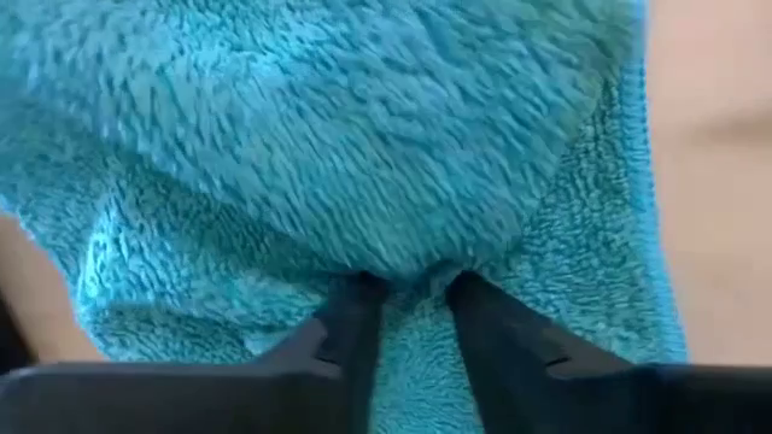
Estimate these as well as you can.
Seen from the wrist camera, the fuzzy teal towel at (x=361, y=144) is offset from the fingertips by 17 millimetres left.
